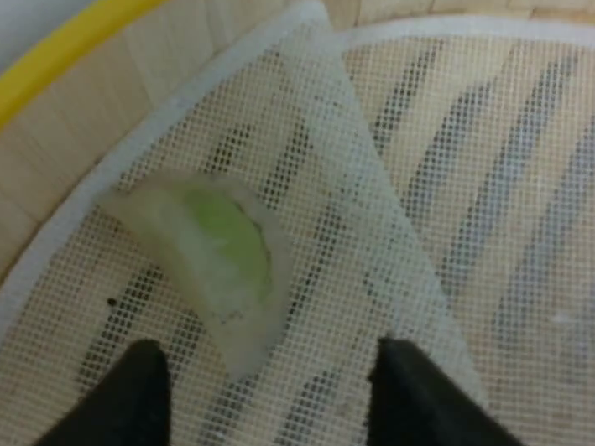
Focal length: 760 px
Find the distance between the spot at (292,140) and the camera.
158 millimeters
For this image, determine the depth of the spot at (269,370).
146 millimeters
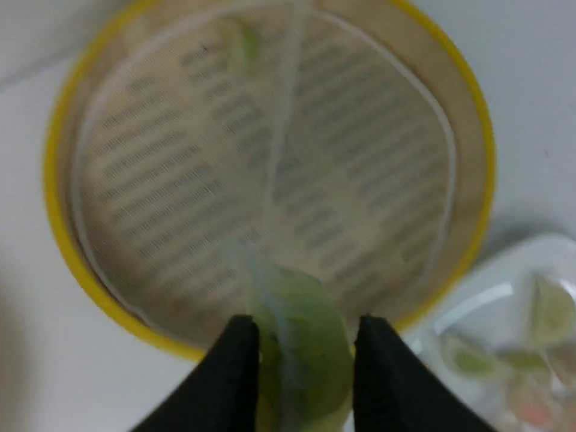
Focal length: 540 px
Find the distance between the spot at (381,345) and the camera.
99 millimeters
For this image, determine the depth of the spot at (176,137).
322 millimeters
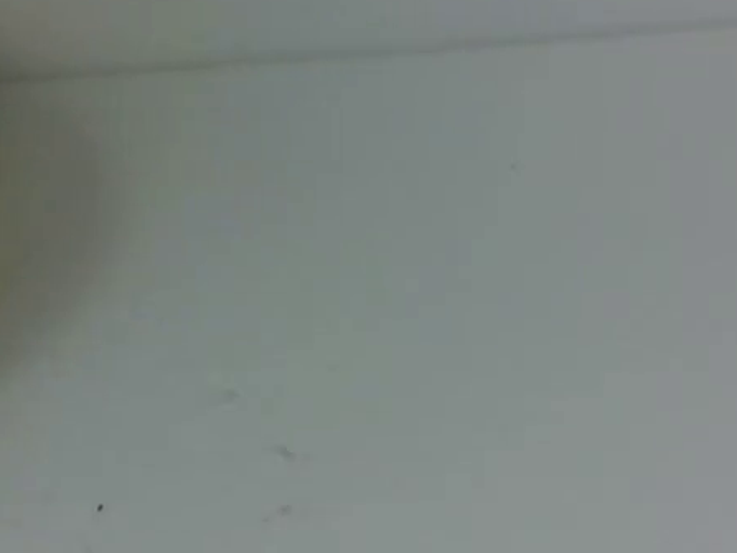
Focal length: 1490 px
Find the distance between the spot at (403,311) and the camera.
434 millimeters
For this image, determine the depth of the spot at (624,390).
393 millimeters
